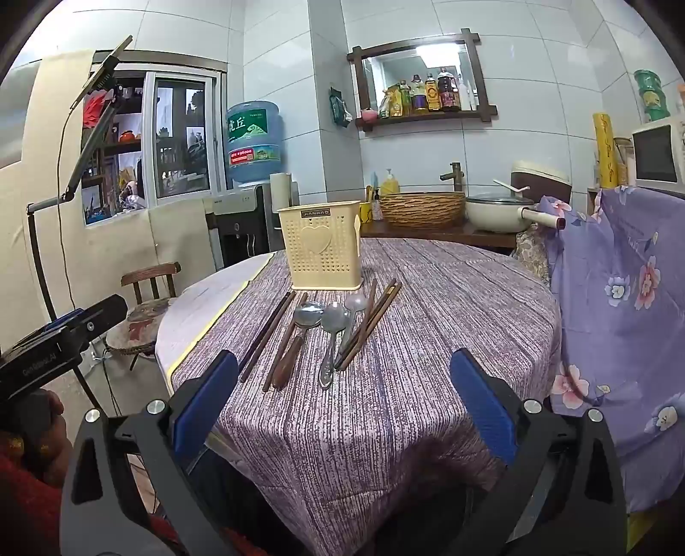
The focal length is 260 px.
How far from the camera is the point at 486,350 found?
0.841 ft

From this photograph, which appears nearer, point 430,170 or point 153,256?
point 153,256

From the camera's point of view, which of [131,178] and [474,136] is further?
[474,136]

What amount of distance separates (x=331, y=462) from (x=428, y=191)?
1.359 metres

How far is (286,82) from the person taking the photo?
1.043 m

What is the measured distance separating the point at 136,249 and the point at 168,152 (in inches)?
20.28

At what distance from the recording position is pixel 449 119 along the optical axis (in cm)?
111.1

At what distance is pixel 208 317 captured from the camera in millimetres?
406

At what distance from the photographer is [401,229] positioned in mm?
1027

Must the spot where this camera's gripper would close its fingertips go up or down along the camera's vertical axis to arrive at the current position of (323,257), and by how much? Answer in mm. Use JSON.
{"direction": "up", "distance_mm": 70}

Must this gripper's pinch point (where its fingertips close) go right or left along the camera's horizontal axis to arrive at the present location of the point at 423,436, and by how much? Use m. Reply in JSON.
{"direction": "right", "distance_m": 0.063}

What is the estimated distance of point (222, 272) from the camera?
26.43 inches

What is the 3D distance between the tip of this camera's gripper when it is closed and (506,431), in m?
0.086

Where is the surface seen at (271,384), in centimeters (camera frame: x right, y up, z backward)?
(-7.3, -11.0, -24.5)

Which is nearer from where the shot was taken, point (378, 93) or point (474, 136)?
point (474, 136)

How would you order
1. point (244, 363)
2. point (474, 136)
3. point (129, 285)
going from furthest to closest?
point (474, 136), point (129, 285), point (244, 363)

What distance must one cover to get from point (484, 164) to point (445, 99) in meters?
0.382

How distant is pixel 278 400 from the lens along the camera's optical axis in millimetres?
222

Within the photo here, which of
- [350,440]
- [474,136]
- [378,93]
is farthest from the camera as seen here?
[378,93]

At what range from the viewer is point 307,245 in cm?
46.4

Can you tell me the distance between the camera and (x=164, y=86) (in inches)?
32.07

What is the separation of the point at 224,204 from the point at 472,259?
102.5cm

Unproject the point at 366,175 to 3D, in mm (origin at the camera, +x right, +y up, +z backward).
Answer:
(131, 577, -1439)

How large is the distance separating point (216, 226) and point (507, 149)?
1507 mm

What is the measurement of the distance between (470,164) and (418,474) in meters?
1.345

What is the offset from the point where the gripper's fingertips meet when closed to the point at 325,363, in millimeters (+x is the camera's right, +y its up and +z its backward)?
(-20, -57, -141)

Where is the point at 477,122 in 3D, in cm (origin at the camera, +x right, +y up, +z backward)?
(68.0, 77.8, -104.4)
